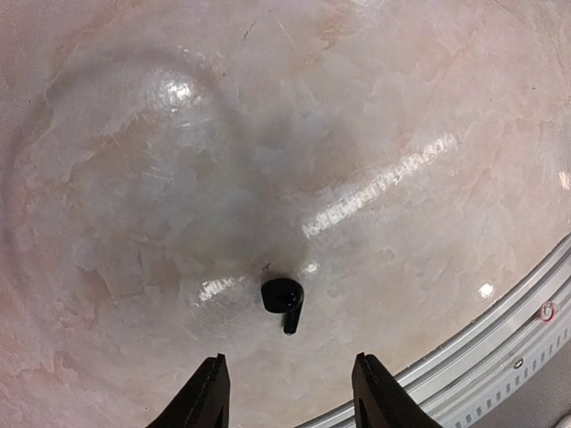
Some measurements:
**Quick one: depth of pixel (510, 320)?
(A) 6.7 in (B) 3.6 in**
(A) 6.7 in

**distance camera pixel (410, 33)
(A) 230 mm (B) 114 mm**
(B) 114 mm

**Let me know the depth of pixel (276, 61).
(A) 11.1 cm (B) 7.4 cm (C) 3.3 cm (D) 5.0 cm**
(A) 11.1 cm

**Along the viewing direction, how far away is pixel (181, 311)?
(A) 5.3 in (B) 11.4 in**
(A) 5.3 in

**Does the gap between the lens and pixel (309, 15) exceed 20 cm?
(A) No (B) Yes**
(A) No

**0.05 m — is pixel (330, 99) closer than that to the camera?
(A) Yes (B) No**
(B) No

